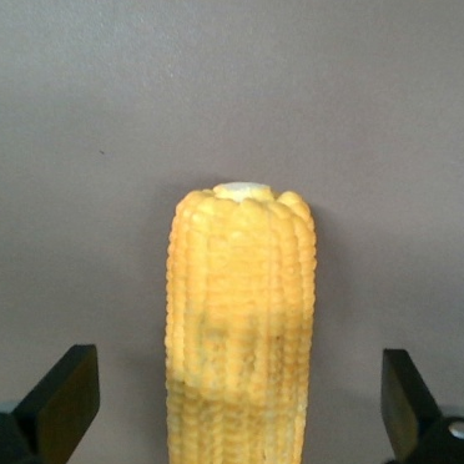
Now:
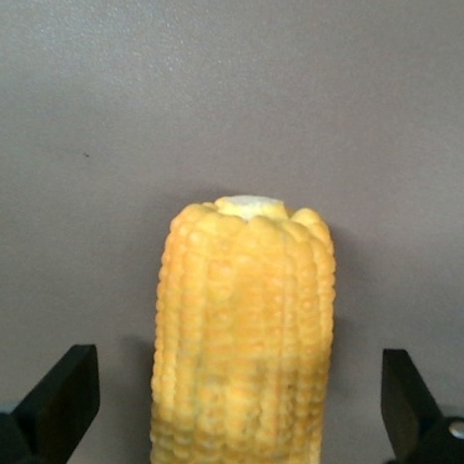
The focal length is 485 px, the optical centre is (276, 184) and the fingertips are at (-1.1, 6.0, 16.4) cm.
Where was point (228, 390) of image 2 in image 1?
[227, 341]
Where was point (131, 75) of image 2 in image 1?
[138, 82]
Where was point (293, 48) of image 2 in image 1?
[277, 53]
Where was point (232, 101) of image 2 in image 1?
[225, 101]
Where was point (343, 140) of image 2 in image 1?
[323, 132]
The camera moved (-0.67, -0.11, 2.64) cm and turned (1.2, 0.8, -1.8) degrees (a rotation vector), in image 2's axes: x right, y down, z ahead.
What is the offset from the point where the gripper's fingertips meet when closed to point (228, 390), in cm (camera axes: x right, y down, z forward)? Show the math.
Same point in image 1: (227, 341)
Lens distortion: small
Corrected for the turn = (227, 341) rotated by (-1.2, -0.8, 1.8) degrees = (215, 351)
Shift in y = 351 - 390 = -39 px
Pixels from centre = 351 - 184 = 167 px
Depth = (focal length * move down - pixels from centre * move ahead) / shift = (485 * (-0.11) - 167 * 2.64) / (-39) = (-53.35 - 440.88) / (-39) = -494.23 / (-39) = 12.7 cm
Right of the camera = (x - centre x) * depth / focal length = (228 - 276) * 12.7 / 485 = -1.3 cm
Down from the camera = (y - centre y) * depth / focal length = (390 - 184) * 12.7 / 485 = 5.4 cm
From the fingertips = (right, down, depth) - fingertips = (-1.3, 5.4, 12.7) - (-1.1, 6.0, 16.4) = (-0.2, -0.6, -3.7) cm
Between the fingers? maybe
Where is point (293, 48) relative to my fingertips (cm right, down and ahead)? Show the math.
Same point in image 1: (277, 53)
Lens distortion: small
Corrected for the turn = (277, 53) rotated by (-1.2, -0.8, 1.8) degrees = (274, 64)
Shift in x = 274 - 293 = -19 px
Pixels from centre = 274 - 276 = -2 px
Depth = (focal length * move right - pixels from centre * move ahead) / shift = (485 * (-0.67) - (-2) * 2.64) / (-19) = (-324.95 - (-5.28)) / (-19) = -319.67 / (-19) = 16.8 cm
Right of the camera = (x - centre x) * depth / focal length = (293 - 276) * 16.8 / 485 = 0.6 cm
Down from the camera = (y - centre y) * depth / focal length = (48 - 184) * 16.8 / 485 = -4.7 cm
From the fingertips = (right, down, depth) - fingertips = (0.6, -4.7, 16.8) - (-1.1, 6.0, 16.4) = (1.7, -10.7, 0.4) cm
Between the fingers? no
